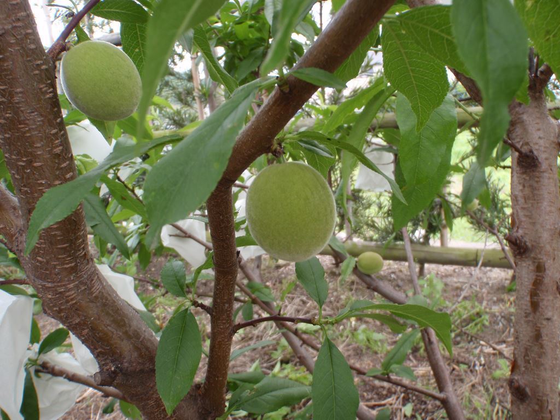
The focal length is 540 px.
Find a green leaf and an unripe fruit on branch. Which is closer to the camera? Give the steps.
Green leaf: at (202, 164), depth ≈ 23.3 cm
Unripe fruit on branch: at (290, 211), depth ≈ 34.9 cm
Comparison: 23.3 < 34.9
Answer: green leaf
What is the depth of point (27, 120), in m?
0.34
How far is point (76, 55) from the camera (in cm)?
38.4
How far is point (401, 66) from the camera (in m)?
0.32
